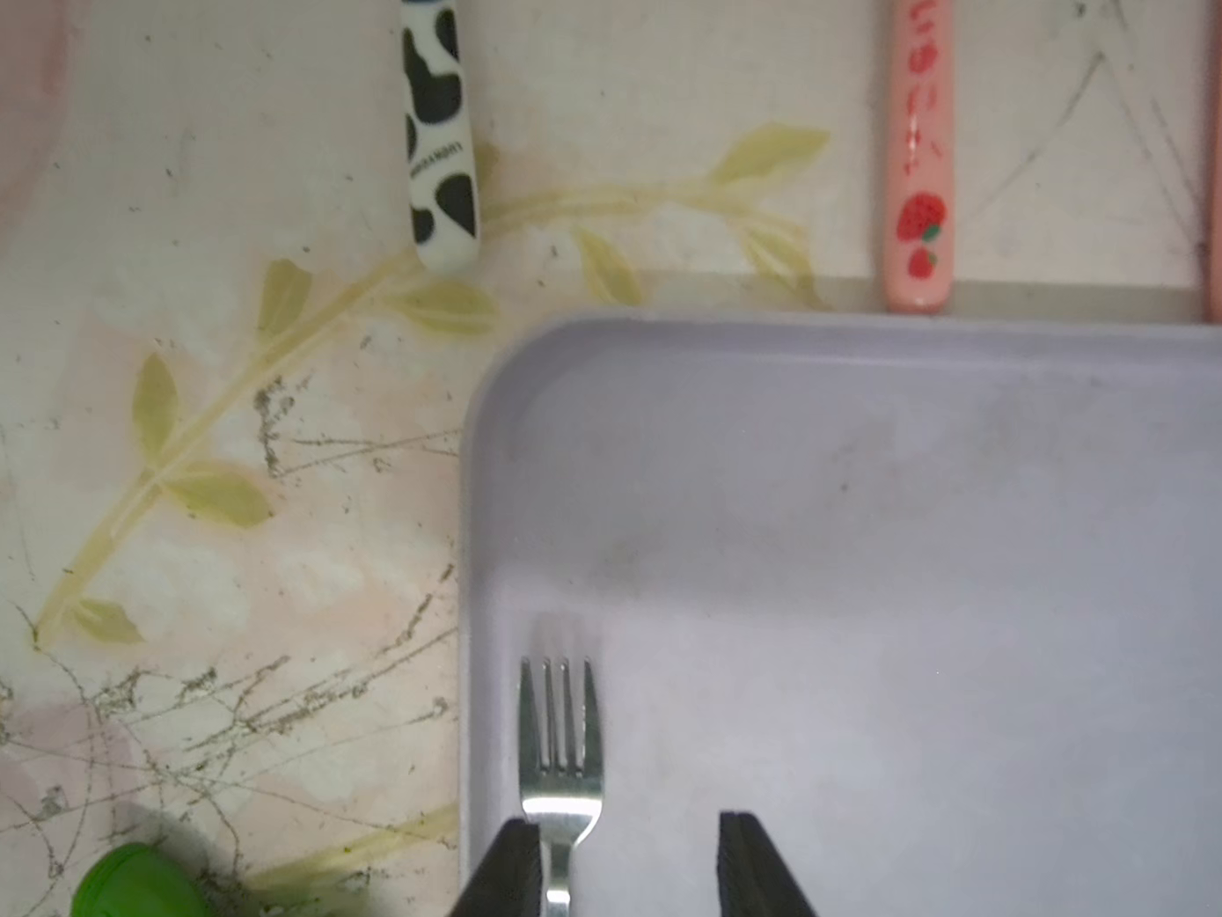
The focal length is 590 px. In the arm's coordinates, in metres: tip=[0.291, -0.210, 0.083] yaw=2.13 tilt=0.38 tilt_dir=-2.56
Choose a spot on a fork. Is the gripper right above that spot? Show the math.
Fork: at (561, 764)
Going straight down, the gripper lands at: (635, 687)
Gap right in the picture: about -0.020 m
Gap up in the picture: about -0.019 m
Picture right, in the arm's axes = (cos(yaw), sin(yaw)) = (cos(2.13), sin(2.13)) = (-0.531, 0.848)
Picture up, in the arm's axes = (-sin(yaw), cos(yaw)) = (-0.848, -0.531)
Move = gap right * picture right + gap up * picture up = -0.020 * (-0.531, 0.848) + (-0.019) * (-0.848, -0.531) = (0.027, -0.007) m
Target = tip + move = (0.291, -0.210) + (0.027, -0.007) = (0.318, -0.217) m
Distance to move = sqrt(0.027^2 + (-0.007)^2) = 0.028 m
Lined up (within 0.02 m)? 0.028 >= 0.02, so no
